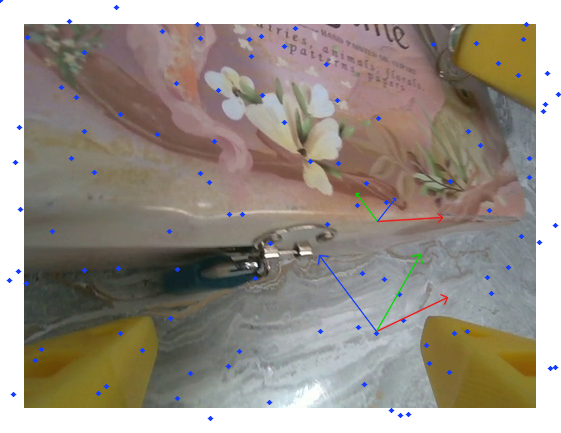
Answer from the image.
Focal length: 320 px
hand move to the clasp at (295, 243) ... Right by 2 millimeters, then up by 27 millimeters, then forward by 8 millimeters.
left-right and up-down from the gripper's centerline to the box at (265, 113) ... Left by 6 millimeters, then up by 62 millimeters.
